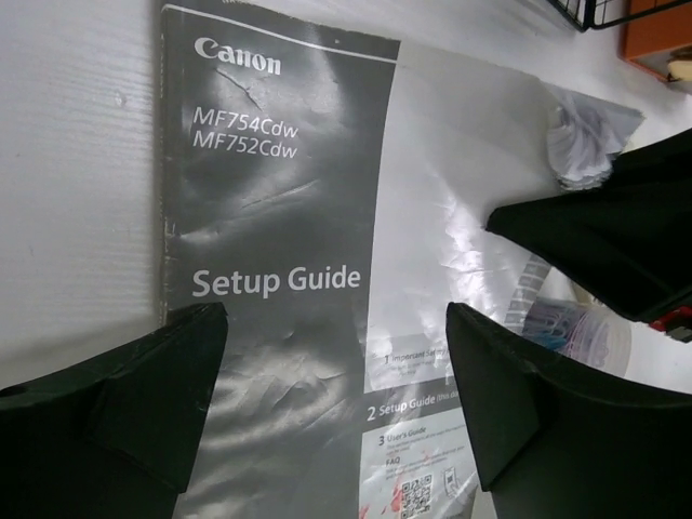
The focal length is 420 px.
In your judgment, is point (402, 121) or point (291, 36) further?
point (402, 121)

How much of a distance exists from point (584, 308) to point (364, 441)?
16.1 cm

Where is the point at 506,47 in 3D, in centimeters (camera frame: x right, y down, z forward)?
(9.1, -12.6, 24.2)

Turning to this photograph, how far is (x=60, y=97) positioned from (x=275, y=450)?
150 millimetres

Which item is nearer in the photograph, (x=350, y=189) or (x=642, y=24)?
(x=350, y=189)

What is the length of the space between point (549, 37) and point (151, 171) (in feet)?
0.84

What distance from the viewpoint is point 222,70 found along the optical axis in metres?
0.15

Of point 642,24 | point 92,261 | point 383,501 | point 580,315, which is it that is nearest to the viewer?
point 92,261

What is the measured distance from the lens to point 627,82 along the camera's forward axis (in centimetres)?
33.6

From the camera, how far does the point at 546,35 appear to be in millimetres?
264

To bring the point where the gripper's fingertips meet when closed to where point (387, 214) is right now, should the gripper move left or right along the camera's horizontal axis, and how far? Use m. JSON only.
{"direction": "right", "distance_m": 0.023}

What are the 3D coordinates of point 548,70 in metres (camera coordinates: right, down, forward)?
(0.129, -0.126, 0.270)

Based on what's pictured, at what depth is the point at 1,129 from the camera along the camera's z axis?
11.6 cm

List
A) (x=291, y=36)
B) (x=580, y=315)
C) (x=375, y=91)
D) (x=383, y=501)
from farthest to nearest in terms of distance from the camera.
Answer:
(x=580, y=315) → (x=383, y=501) → (x=375, y=91) → (x=291, y=36)

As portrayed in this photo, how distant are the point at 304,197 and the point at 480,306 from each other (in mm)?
116

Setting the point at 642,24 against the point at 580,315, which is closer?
the point at 580,315

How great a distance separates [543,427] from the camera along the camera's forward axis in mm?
74

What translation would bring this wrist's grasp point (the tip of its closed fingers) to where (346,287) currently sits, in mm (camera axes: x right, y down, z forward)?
(5, -7, 38)

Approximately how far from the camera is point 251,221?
0.16 meters

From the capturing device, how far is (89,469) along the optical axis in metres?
0.07

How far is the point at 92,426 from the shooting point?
0.07 metres

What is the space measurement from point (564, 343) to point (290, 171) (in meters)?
0.21

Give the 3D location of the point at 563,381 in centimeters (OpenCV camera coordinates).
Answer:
(3.9, 2.1, 7.6)

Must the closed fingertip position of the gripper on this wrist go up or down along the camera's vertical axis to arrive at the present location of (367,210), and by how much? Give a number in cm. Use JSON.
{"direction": "up", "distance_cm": 4.1}

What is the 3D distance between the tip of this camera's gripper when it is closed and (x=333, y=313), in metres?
0.04

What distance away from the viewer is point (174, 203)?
14.5 centimetres

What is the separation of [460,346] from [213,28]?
0.14m
